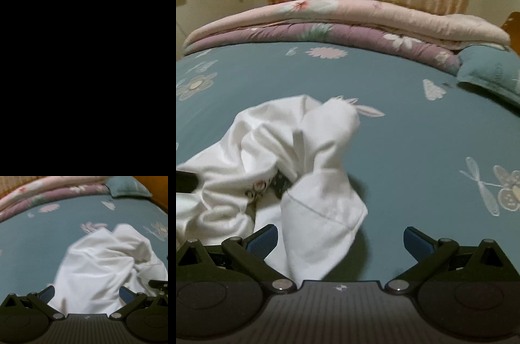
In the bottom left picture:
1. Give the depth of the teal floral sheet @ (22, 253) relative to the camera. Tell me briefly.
Roughly 33.5 centimeters.
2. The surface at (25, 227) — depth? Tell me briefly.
45.2 centimeters.
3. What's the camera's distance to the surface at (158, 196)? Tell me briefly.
Maybe 56.0 centimeters.
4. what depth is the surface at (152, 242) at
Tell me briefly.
About 34.0 centimeters from the camera.
